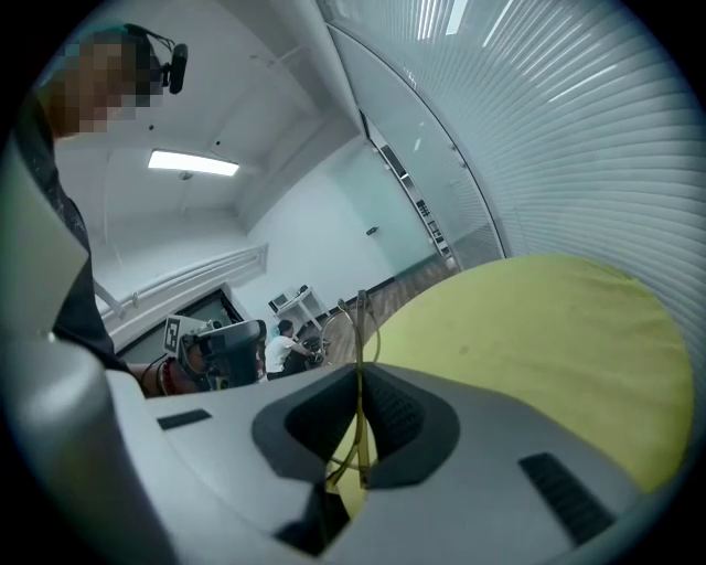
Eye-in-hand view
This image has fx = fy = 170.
| range to the spot at pixel (249, 241) (metres) | 3.26 |
| line length the spot at pixel (382, 192) to the spot at pixel (308, 246) (metres) | 1.63 |
| distance the spot at pixel (469, 287) to the spot at pixel (226, 206) (metres) | 4.36 |
| nearest pick (the spot at pixel (308, 246), the spot at pixel (469, 287)) | spot at pixel (469, 287) |
| deeper of the spot at pixel (231, 164) and the spot at pixel (382, 192) | spot at pixel (382, 192) |
| the spot at pixel (226, 206) distance from viewpoint (metres) | 2.94 |
